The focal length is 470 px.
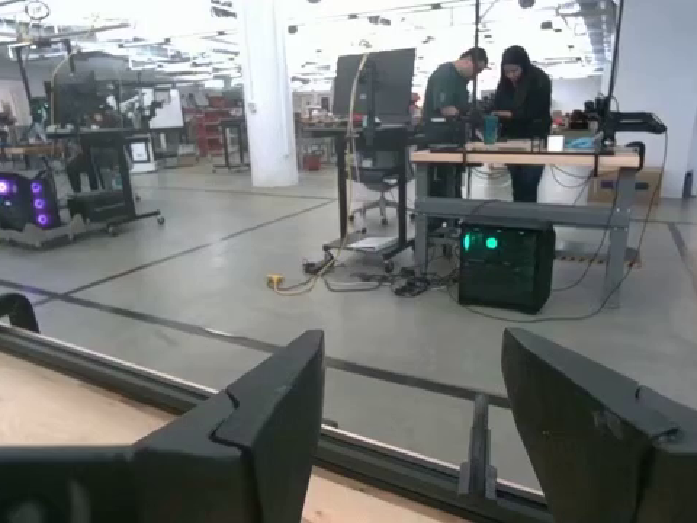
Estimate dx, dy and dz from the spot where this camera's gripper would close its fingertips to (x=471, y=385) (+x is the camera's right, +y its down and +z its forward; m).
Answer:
(0.496, 0.497, 1.827)

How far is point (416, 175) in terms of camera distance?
9.927 ft

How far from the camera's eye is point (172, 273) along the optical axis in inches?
129.47

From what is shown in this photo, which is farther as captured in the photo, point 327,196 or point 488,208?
point 327,196

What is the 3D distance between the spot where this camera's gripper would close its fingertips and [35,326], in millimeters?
650

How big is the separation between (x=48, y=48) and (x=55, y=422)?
5988 millimetres

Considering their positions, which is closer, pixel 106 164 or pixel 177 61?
pixel 106 164

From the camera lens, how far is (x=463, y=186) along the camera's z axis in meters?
2.979

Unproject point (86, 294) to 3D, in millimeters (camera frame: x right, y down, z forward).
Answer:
(-1627, 203, 2989)

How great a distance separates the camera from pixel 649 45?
195.72 inches

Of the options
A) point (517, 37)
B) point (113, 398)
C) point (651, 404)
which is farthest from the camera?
point (517, 37)

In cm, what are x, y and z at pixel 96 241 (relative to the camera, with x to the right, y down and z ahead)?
(-209.8, -16.4, 401.0)

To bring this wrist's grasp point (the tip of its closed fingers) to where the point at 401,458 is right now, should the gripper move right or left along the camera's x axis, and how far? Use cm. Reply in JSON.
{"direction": "right", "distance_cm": 2.2}

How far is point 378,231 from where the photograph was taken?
369.9cm

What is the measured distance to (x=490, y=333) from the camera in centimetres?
237.7

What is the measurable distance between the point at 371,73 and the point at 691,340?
2.365 m

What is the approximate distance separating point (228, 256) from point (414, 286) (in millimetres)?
1501

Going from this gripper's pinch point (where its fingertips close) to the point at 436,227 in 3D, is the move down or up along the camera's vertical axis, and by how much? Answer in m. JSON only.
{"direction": "up", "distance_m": 0.245}

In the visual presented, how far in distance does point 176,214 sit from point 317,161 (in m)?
1.850

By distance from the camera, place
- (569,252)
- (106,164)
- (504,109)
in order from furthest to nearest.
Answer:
(106,164) > (569,252) > (504,109)

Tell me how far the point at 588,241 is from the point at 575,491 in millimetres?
3733

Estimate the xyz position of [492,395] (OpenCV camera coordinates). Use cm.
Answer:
(57.8, 53.6, 185.2)

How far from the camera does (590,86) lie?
4678 mm

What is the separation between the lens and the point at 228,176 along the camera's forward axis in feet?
19.575

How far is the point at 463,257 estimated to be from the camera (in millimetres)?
2693
